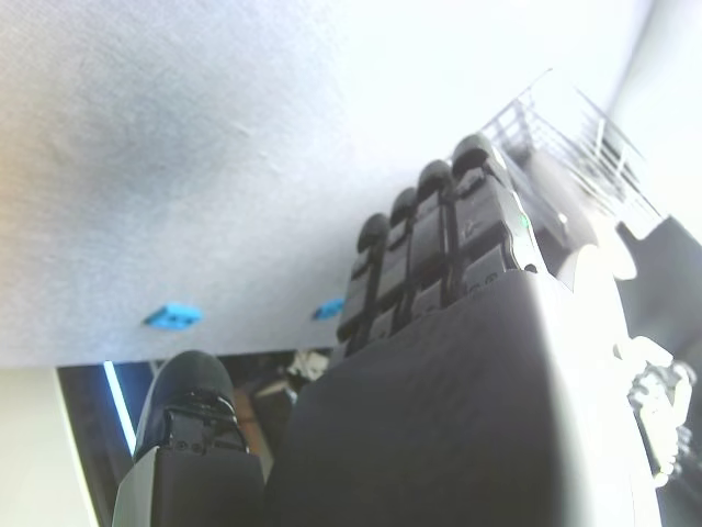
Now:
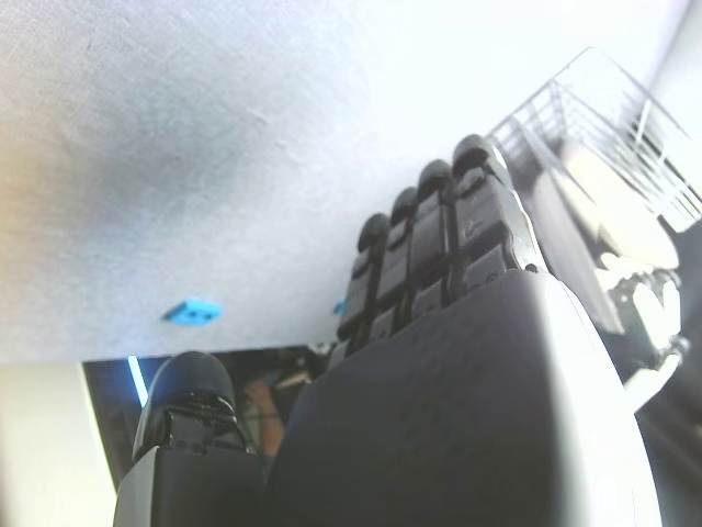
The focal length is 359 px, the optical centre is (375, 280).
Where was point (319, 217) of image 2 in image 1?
[299, 225]
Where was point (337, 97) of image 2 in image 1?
[316, 112]
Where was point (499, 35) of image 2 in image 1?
[467, 58]
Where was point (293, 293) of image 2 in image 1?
[273, 299]
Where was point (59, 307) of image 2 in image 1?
[40, 312]
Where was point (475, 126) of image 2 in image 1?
[447, 140]
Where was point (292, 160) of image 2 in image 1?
[273, 170]
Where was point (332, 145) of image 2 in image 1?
[312, 156]
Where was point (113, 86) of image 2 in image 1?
[103, 100]
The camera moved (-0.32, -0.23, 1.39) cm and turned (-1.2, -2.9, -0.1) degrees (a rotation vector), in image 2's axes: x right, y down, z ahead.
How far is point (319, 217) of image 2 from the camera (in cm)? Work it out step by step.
In image 1: (299, 225)
Lens distortion: small
Without the rotation = (299, 225) rotated by (1.2, 2.9, 0.1) degrees = (318, 218)
Parallax in x = 318 − 319 = -1 px, too small to triangulate
Depth by eye ≈ 31.6 cm
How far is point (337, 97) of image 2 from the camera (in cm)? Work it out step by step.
In image 1: (316, 112)
Lens distortion: small
Without the rotation = (316, 112) rotated by (1.2, 2.9, 0.1) degrees = (334, 104)
Parallax in y = 104 − 97 = 7 px, too small to triangulate
Depth by eye ≈ 21.4 cm
